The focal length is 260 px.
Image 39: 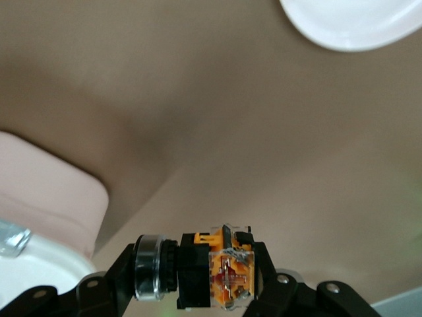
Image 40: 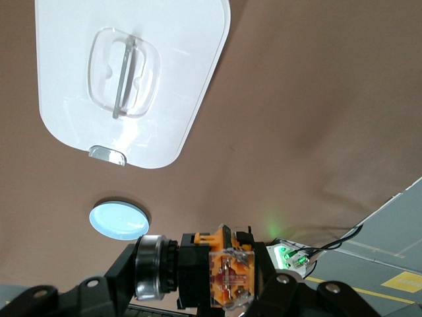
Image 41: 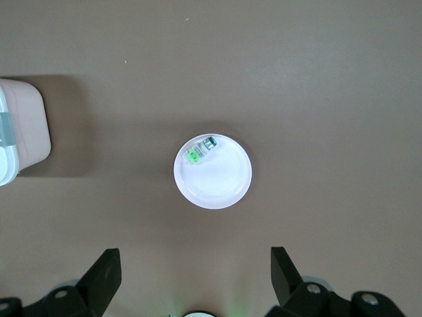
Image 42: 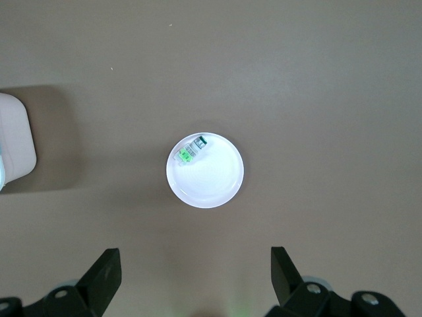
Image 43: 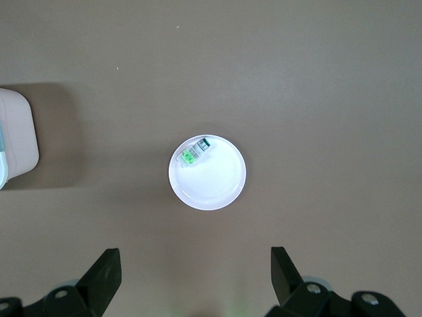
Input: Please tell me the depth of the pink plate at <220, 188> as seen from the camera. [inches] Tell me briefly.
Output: About 24.7 inches from the camera.
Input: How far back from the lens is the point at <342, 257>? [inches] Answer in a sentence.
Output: It's 25.8 inches away.
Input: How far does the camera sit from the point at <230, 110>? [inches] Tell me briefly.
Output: 23.6 inches.
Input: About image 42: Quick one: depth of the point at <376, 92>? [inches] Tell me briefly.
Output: Roughly 22.8 inches from the viewpoint.
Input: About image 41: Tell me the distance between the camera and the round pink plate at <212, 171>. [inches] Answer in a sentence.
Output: It's 24.2 inches away.
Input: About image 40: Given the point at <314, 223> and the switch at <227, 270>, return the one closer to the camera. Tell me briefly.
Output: Looks like the switch at <227, 270>.
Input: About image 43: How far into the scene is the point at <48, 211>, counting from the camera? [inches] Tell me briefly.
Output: Around 26.0 inches.
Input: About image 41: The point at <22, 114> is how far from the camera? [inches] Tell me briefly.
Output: 21.3 inches or so.
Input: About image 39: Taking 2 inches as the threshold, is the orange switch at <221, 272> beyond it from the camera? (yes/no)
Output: Yes.
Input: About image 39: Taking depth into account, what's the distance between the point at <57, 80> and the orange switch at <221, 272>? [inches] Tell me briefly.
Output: 11.6 inches or so.
